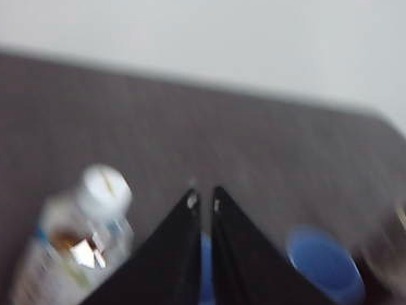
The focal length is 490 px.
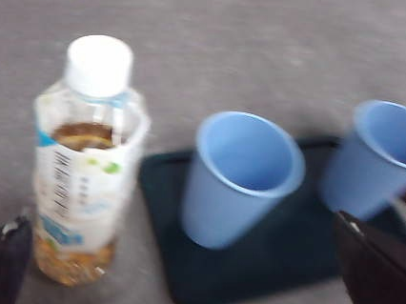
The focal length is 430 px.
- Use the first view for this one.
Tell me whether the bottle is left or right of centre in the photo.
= left
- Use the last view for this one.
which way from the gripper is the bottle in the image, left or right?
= left
